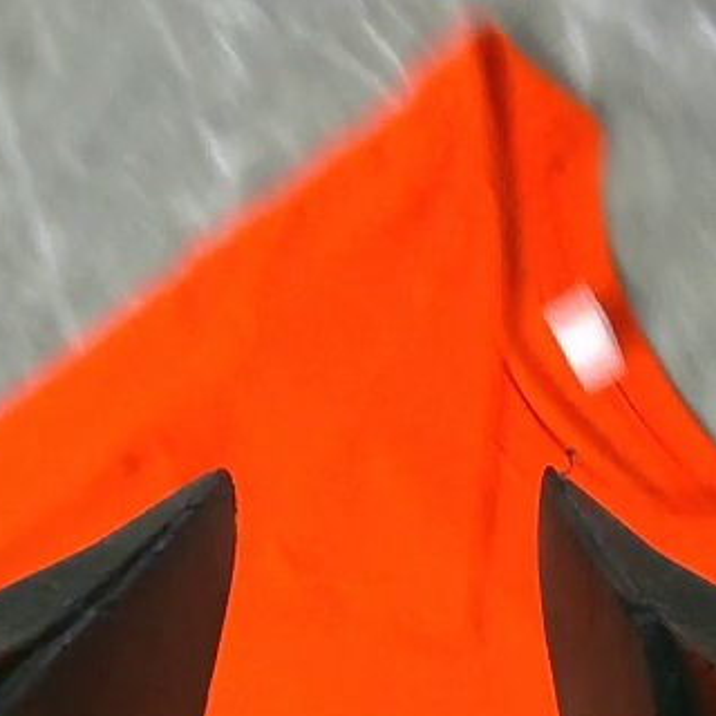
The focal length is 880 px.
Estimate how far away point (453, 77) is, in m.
0.37
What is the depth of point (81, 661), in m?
0.08
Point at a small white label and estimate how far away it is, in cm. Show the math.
Position in the image: (585, 338)
Opposite edges: (564, 293), (610, 385)
Span in the image = √((610 - 564)² + (385 - 293)²) = 103 px
Real span ≈ 4.1 cm
Depth = focal length · real span / span in the image = 880 · 4.1 / 103 = 35.0 cm
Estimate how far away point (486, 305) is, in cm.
36.5
